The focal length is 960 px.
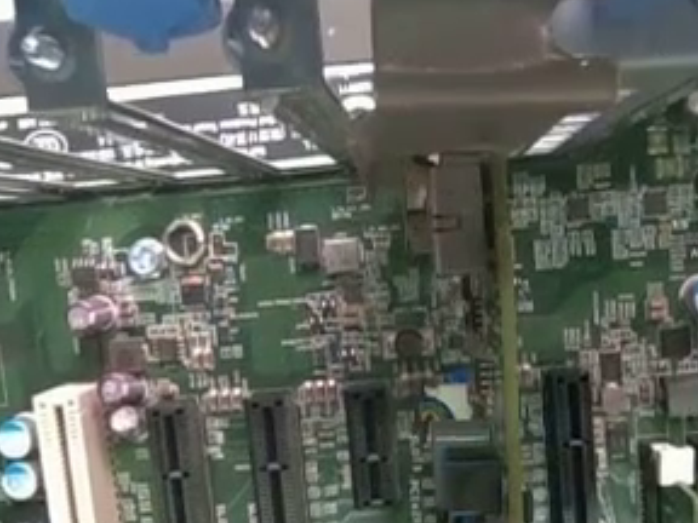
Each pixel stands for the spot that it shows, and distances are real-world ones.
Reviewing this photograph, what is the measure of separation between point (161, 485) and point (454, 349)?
0.225 feet

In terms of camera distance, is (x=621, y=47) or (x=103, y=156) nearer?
(x=621, y=47)

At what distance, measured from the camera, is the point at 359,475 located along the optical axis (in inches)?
7.53

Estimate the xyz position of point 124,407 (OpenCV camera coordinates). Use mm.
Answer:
(-45, 30, 196)

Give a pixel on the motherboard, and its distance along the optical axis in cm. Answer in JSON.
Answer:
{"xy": [245, 340], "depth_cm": 20.2}

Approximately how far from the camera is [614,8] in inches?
3.39

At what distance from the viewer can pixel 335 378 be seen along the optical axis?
0.200 metres

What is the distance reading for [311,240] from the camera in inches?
7.85

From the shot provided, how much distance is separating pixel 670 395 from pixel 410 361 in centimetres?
5.4

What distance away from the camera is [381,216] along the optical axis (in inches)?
7.83

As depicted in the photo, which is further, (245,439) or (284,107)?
(245,439)

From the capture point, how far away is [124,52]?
0.091 meters

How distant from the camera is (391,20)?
0.090m

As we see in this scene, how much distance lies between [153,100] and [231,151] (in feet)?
0.185

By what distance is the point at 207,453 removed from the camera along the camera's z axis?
202mm

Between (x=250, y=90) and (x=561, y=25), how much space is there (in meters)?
0.029

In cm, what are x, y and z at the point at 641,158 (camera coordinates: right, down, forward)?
(6.0, -2.1, 19.4)

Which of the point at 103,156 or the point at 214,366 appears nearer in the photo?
the point at 103,156

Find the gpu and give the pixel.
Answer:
[505, 386]
